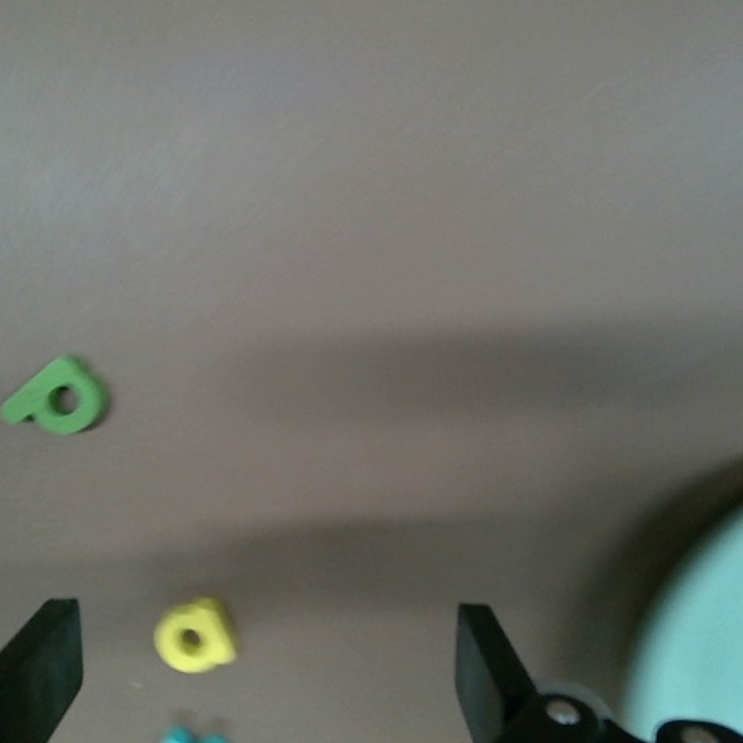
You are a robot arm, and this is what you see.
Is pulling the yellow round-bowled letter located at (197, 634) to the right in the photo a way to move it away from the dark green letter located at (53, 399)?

yes

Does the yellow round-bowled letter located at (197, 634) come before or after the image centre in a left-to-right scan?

before

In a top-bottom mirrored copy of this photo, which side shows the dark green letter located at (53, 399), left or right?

left

